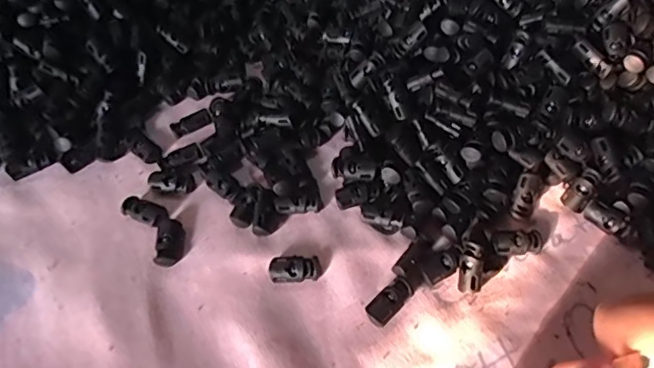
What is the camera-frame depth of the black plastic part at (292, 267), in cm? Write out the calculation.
Edges: (268, 269), (321, 268)
Real size across the line of sight ~ 3.0 cm
Size in the image = sqrt((321 - 268)**2 + (269 - 268)**2) = 53 px
Focal length ~ 520 px
Depth = focal length * real size / size in the image = 520 * 3.0 / 53 = 29.4 cm
